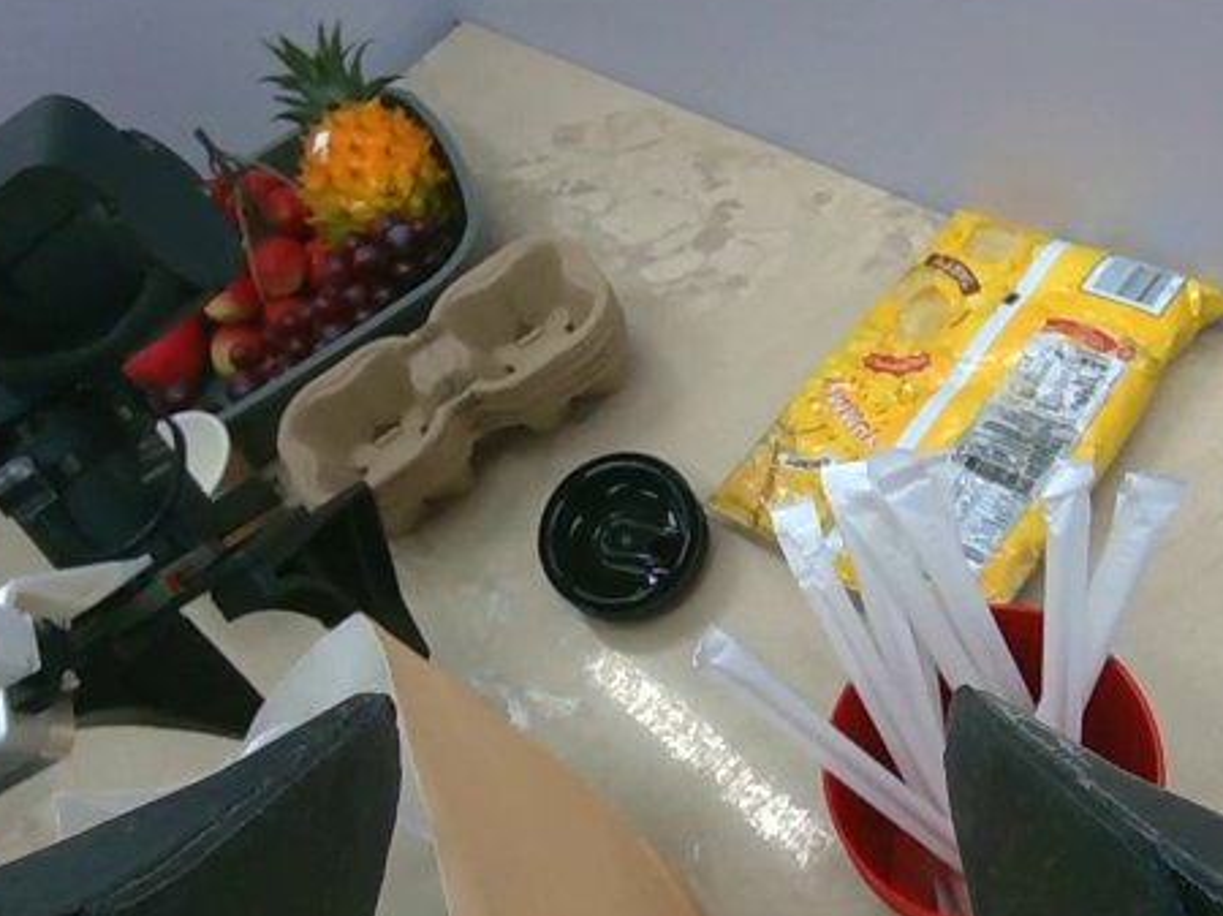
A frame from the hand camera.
How far away from the viewer does the black lid sit in cm?
=> Around 58.0 centimetres
To grasp the black lid, what opening width is needed in cm?
=> Around 9.1 centimetres
From where this photo was taken, how far away is the yellow snack bag in cm?
=> Around 54.4 centimetres
